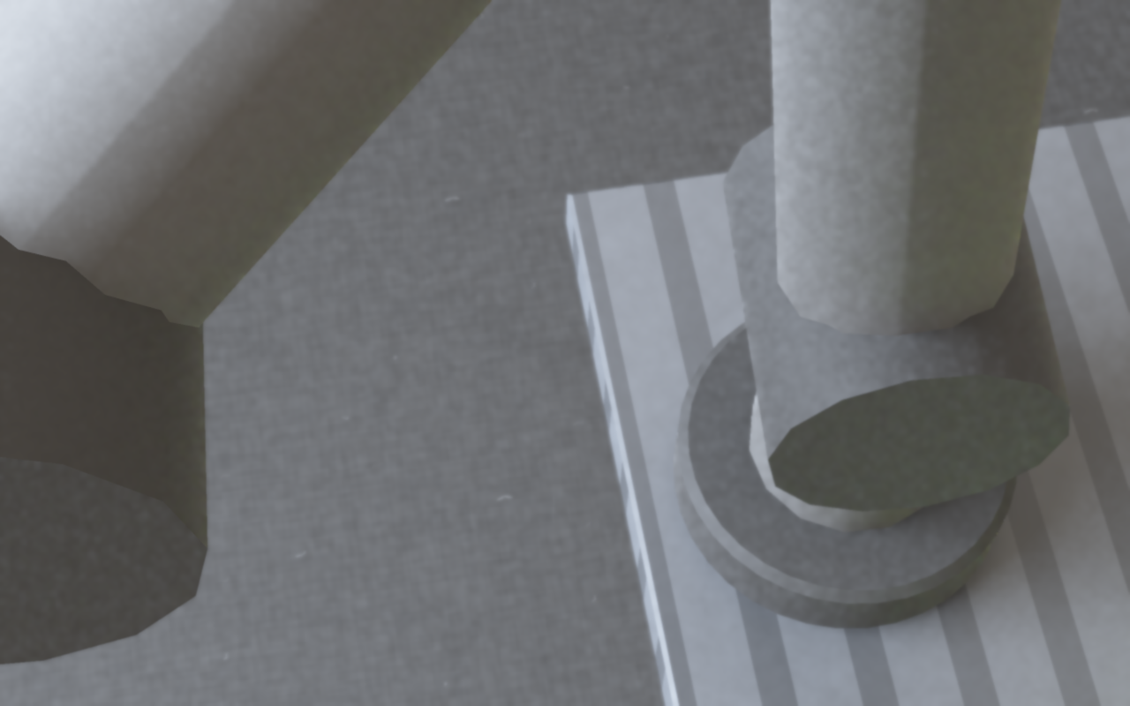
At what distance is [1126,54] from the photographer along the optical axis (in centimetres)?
191.1

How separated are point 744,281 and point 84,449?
0.403 meters

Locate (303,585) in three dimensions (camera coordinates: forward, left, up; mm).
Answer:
(1649, 208, -185)

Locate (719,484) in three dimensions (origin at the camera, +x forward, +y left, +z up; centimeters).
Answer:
(82.8, -6.2, -5.2)

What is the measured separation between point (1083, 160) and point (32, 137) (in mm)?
666

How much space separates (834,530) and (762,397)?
0.121 metres

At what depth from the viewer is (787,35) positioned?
57.3 centimetres

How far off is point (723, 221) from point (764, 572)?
185mm

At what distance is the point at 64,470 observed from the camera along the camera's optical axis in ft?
1.190

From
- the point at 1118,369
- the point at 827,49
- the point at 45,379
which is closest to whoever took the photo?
the point at 45,379

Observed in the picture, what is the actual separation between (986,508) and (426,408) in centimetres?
94.5

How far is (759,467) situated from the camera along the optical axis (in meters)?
0.827

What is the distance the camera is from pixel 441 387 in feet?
5.692

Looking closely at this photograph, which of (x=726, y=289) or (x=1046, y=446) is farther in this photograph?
(x=726, y=289)

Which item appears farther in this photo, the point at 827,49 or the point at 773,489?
the point at 773,489

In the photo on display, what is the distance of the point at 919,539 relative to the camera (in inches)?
32.19

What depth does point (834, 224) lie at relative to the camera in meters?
0.631

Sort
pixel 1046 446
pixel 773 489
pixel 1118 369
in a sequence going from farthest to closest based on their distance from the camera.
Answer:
pixel 1118 369, pixel 773 489, pixel 1046 446

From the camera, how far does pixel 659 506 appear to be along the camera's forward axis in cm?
86.1

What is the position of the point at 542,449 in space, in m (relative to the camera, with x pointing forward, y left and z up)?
(1.709, 0.019, -0.080)

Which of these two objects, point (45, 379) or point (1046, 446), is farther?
point (1046, 446)

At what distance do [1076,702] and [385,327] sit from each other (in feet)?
3.334

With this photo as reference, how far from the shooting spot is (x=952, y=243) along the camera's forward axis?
2.066ft
